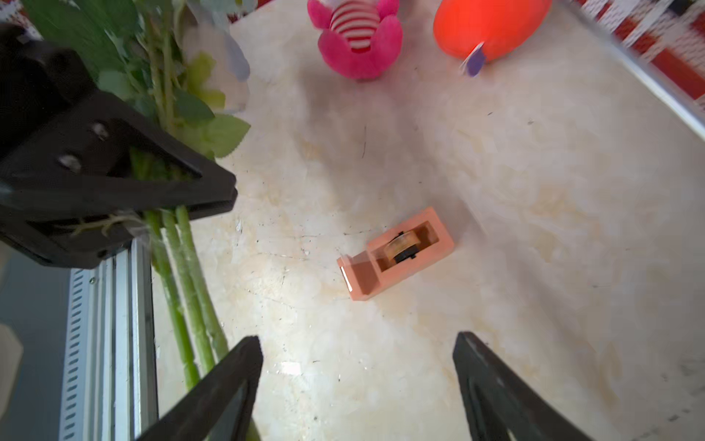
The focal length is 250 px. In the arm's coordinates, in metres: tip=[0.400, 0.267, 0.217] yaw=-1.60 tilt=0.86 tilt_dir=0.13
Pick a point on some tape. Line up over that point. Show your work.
Tape: at (396, 254)
Going straight down, the gripper lands at: (388, 334)
Gap right in the picture: about 0.015 m
Gap up in the picture: about 0.072 m
Picture right, in the arm's axes = (cos(yaw), sin(yaw)) = (cos(-1.60), sin(-1.60)) = (-0.029, -1.000)
Picture up, in the arm's axes = (-sin(yaw), cos(yaw)) = (1.000, -0.029)
Move = gap right * picture right + gap up * picture up = 0.015 * (-0.029, -1.000) + 0.072 * (1.000, -0.029) = (0.072, -0.017) m
Goal = tip + move = (0.400, 0.267) + (0.072, -0.017) = (0.472, 0.250) m
Distance to move = sqrt(0.072^2 + (-0.017)^2) = 0.074 m
Lined up before the move (within 0.02 m)? 0.074 >= 0.02, so no
